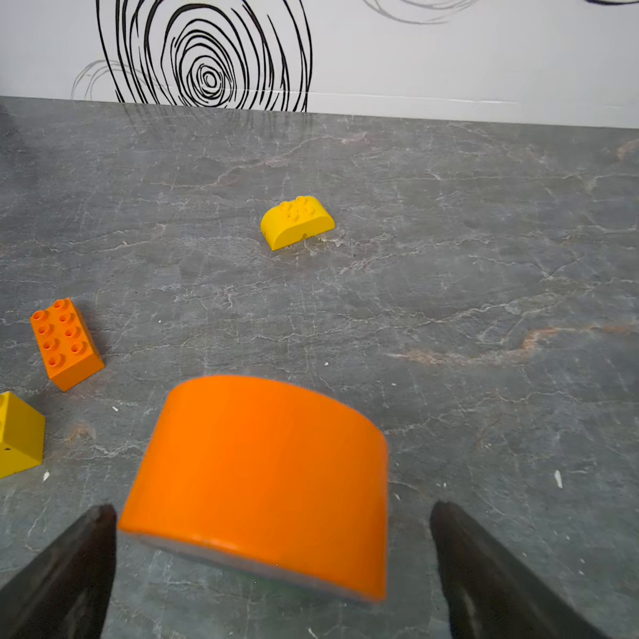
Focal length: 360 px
The in-plane displacement between the gripper axis and the rounded orange brick at pixel (259,491) amounts to 0.4 centimeters left and 3.1 centimeters up.
